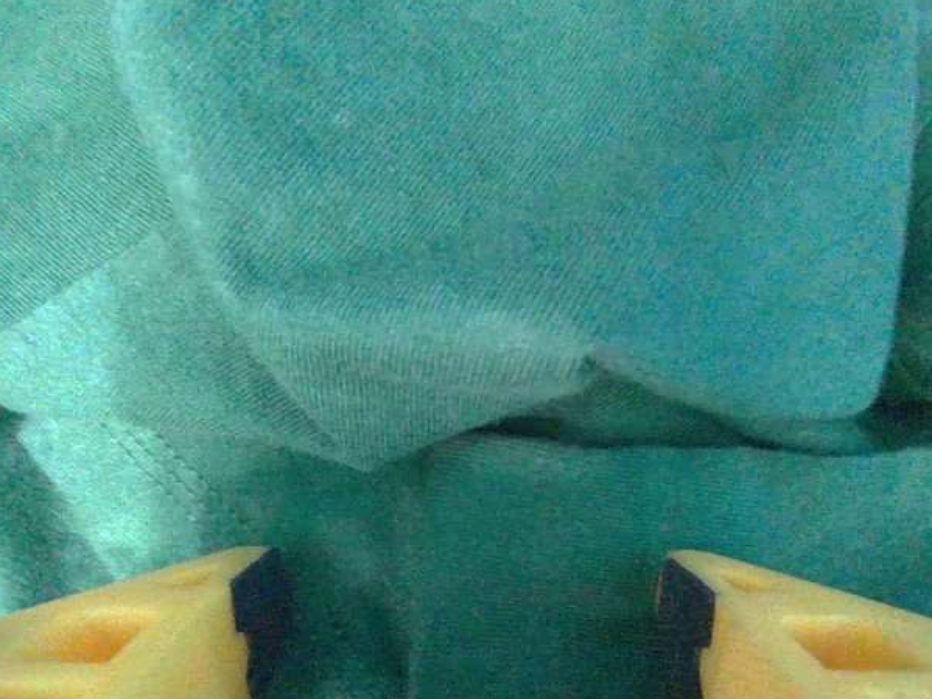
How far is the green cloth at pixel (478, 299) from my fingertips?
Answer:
4.8 centimetres
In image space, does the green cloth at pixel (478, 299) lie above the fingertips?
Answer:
yes
